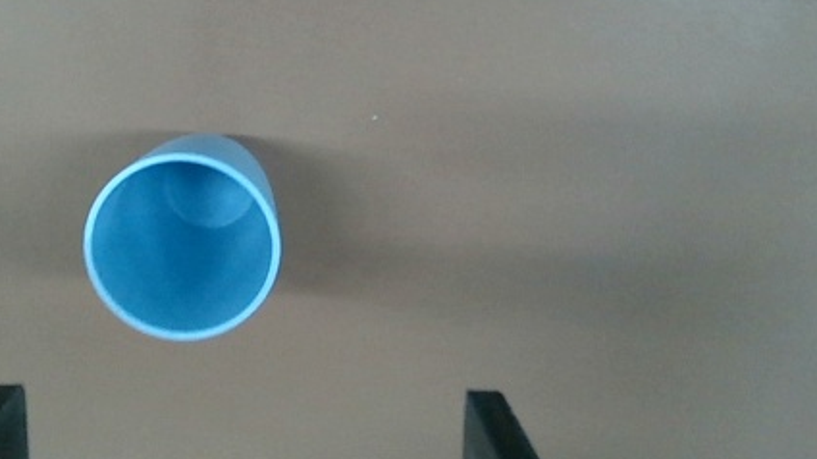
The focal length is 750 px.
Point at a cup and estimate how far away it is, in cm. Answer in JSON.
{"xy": [184, 230], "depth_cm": 39.8}
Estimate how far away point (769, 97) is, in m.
0.390
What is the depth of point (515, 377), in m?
0.421
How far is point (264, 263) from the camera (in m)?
0.328
